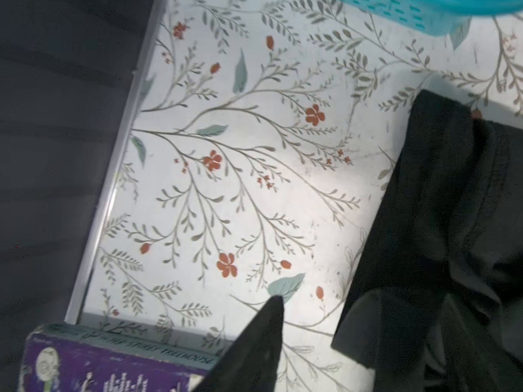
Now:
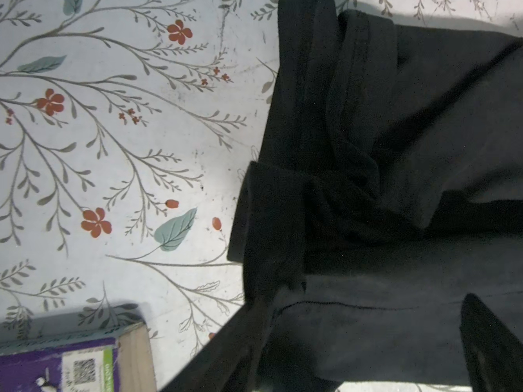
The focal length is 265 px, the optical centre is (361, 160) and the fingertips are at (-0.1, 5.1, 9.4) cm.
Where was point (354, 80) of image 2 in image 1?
[486, 206]
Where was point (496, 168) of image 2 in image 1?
out of view
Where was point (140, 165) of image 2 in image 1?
[266, 225]
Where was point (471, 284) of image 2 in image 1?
out of view
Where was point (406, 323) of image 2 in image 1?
out of view
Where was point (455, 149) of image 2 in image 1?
out of view
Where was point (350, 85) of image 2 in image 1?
[481, 211]
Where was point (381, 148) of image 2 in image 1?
[504, 273]
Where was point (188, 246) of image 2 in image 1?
[292, 306]
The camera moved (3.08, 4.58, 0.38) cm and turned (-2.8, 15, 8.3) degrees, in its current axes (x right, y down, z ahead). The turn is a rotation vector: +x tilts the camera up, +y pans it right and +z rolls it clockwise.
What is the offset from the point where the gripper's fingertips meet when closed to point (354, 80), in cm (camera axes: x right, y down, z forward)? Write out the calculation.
Same point in image 1: (486, 206)
Lens distortion: small, but non-square pixels can throw off triangulation
Estimated depth ≈ 13.6 cm
Right of the camera ≈ -0.4 cm
Down from the camera ≈ -3.8 cm
Offset = (right, down, depth) − fingertips = (-0.4, -3.8, 13.6) − (-0.1, 5.1, 9.4) = (-0.3, -8.9, 4.2) cm
Between the fingers? no
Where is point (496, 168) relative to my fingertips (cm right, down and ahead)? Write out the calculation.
Same point in image 1: out of view, so can't triangulate
Estimated depth ≈ 16.4 cm
Right of the camera = (x − centre x) × depth ÷ focal length = (496 − 361) × 16.4 ÷ 265 = 8.4 cm
Down from the camera = (y − centre y) × depth ÷ focal length = (168 − 160) × 16.4 ÷ 265 = 0.5 cm
Offset = (right, down, depth) − fingertips = (8.4, 0.5, 16.4) − (-0.1, 5.1, 9.4) = (8.5, -4.6, 7.0) cm
Between the fingers? no
